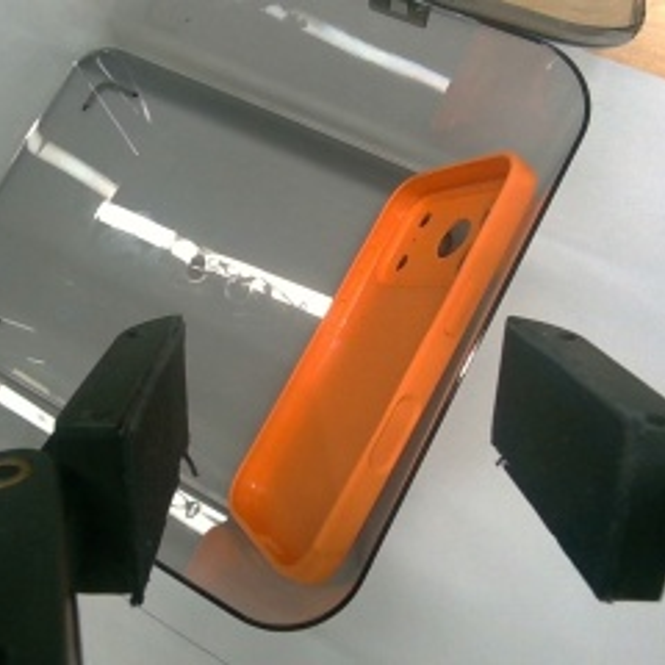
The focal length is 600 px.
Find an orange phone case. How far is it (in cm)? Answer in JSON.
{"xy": [428, 264], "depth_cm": 22.5}
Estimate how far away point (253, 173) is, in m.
0.28
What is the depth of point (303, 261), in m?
0.26
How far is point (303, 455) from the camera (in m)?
0.23
